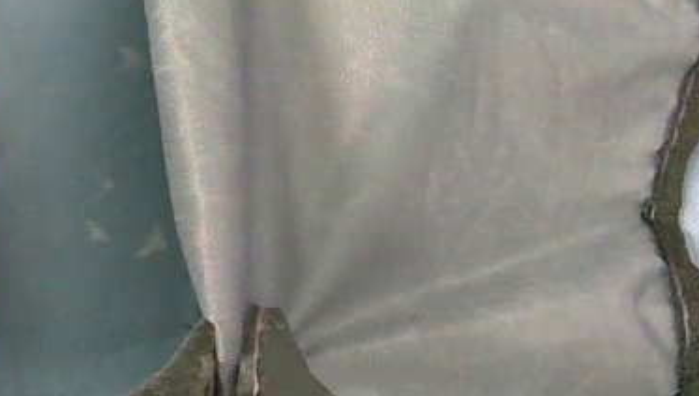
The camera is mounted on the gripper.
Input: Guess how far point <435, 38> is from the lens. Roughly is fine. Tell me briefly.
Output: Depth: 0.19 meters.
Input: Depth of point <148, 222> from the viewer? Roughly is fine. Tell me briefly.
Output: Estimated at 0.17 meters.
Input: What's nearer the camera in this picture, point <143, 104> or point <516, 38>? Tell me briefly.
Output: Point <143, 104> is nearer.
